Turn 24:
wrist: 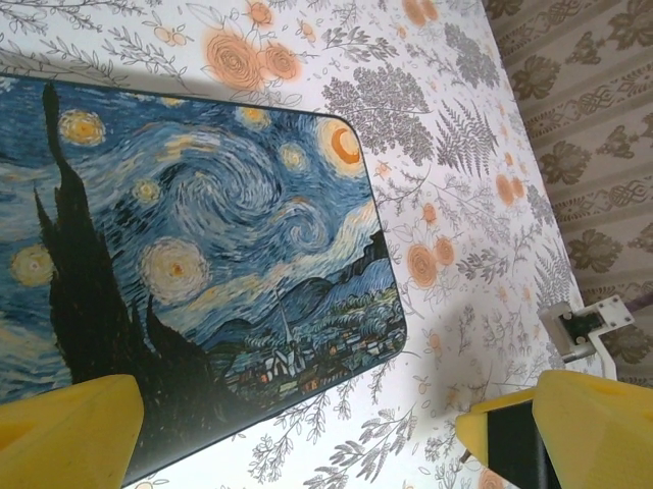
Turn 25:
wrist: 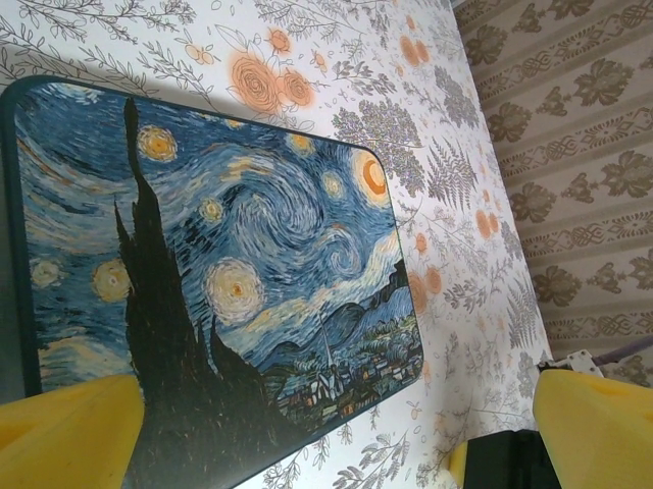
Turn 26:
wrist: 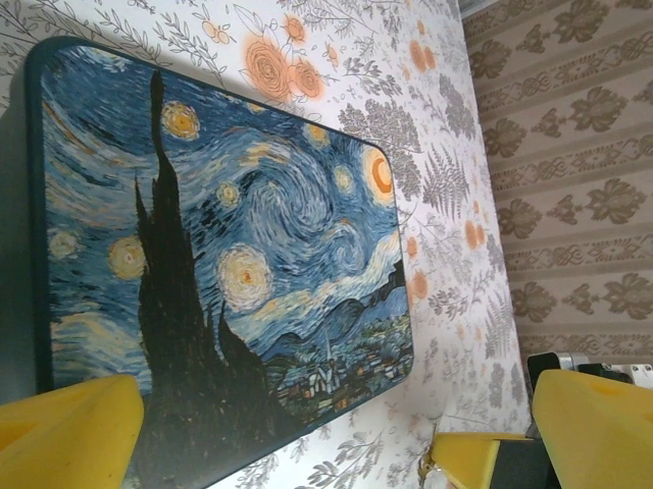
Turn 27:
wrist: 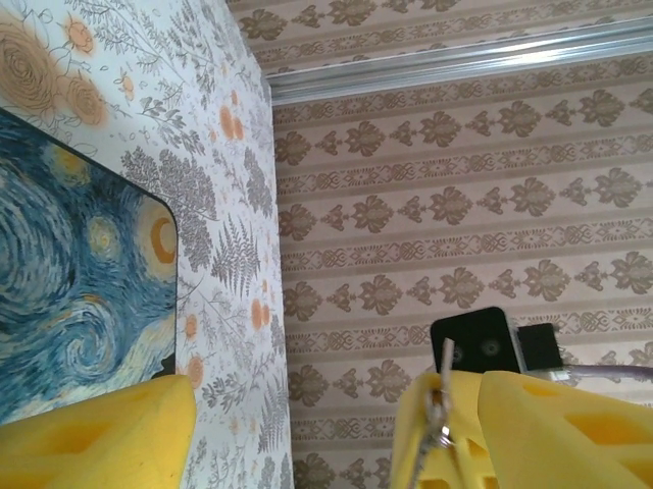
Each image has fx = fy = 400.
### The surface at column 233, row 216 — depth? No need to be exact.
460mm

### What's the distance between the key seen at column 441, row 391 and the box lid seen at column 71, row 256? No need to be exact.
113mm

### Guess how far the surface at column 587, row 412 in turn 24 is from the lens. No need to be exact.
76mm

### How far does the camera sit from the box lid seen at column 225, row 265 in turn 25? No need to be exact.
138mm

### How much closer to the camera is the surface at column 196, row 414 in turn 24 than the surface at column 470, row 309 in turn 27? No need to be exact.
518mm

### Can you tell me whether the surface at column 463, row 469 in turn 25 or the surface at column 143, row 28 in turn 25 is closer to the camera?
The surface at column 143, row 28 in turn 25

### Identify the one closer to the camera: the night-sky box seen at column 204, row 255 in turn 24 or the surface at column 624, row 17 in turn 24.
The night-sky box seen at column 204, row 255 in turn 24

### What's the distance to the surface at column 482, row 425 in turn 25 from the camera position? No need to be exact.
398mm

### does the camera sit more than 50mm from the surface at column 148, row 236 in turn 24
Yes

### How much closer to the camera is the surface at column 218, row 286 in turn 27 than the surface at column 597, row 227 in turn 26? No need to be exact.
196mm

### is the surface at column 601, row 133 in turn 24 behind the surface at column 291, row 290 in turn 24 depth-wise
Yes

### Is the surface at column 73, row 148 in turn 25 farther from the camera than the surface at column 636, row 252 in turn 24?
No

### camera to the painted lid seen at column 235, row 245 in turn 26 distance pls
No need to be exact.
135mm

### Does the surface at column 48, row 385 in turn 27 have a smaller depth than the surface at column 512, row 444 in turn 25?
Yes

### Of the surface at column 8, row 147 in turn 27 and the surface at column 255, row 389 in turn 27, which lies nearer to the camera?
The surface at column 8, row 147 in turn 27

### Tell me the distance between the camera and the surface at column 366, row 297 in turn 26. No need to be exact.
192mm

